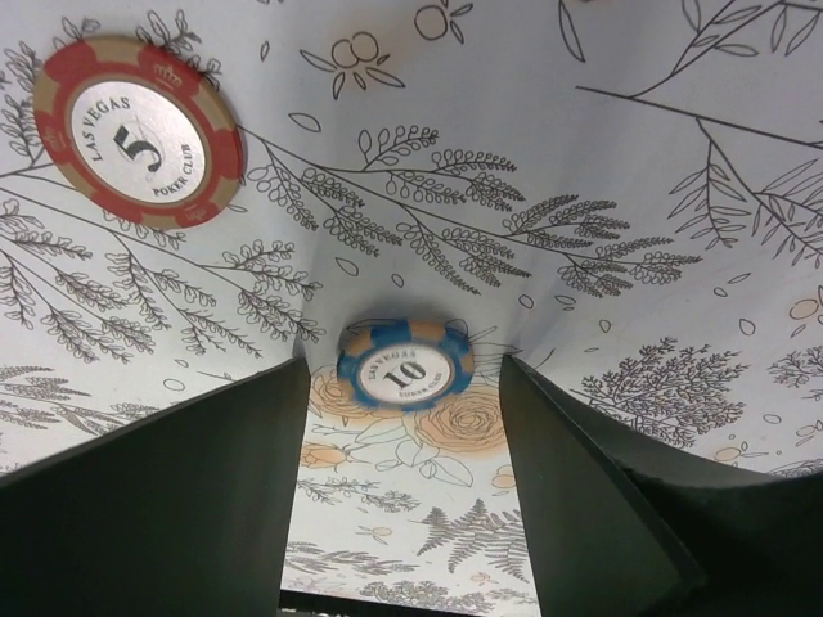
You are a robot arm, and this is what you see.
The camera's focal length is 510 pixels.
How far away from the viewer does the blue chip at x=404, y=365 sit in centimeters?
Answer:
Roughly 14.3 cm
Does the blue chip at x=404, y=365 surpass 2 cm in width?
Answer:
Yep
